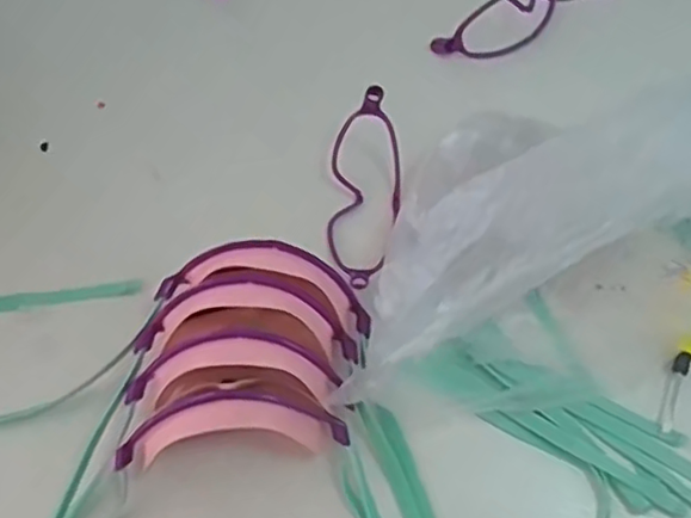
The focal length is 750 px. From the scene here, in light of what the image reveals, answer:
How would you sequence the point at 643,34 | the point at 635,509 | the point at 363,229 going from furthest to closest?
1. the point at 643,34
2. the point at 363,229
3. the point at 635,509

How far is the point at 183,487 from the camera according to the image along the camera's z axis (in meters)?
0.523

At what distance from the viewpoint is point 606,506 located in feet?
1.693

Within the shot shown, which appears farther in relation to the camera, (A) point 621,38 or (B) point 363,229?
(A) point 621,38

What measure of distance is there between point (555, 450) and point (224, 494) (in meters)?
0.236

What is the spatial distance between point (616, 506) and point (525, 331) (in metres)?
0.140

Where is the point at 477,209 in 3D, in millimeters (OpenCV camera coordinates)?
(80, -30, 449)

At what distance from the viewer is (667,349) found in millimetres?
558

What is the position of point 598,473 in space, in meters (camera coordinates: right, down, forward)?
(0.180, 0.153, 0.524)

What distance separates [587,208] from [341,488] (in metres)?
0.261

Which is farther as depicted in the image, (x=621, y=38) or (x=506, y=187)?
(x=621, y=38)

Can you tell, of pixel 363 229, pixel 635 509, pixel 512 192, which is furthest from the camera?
pixel 363 229

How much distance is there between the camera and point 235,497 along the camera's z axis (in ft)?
1.738

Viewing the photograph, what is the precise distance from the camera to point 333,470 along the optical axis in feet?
1.731

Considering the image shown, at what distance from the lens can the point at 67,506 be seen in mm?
511

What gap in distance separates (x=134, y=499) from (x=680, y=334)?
1.368 feet

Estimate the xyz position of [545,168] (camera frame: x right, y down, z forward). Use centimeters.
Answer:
(12.0, -5.4, 44.0)

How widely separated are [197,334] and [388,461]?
160 mm

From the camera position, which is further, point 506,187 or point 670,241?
point 670,241

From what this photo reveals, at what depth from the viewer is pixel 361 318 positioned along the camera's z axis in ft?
1.794

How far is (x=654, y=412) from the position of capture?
547mm

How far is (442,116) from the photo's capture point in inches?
29.86

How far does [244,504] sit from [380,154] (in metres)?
0.293
